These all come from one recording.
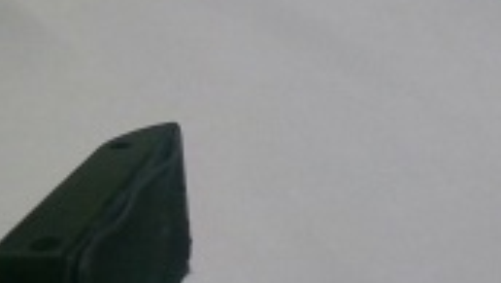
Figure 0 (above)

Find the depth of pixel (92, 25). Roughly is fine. approx. 29 centimetres
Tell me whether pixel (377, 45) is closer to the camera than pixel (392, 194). no
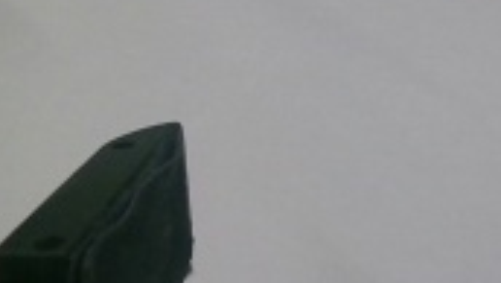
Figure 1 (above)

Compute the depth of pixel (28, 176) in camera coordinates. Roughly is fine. approx. 21 centimetres
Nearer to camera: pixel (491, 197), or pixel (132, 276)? pixel (132, 276)
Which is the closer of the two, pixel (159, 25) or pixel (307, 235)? pixel (307, 235)
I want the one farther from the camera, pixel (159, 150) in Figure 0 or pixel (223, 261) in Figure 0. pixel (223, 261) in Figure 0
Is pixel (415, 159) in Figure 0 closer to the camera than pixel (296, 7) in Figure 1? yes
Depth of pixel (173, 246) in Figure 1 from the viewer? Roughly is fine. approx. 9 centimetres
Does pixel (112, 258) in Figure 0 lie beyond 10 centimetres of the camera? no
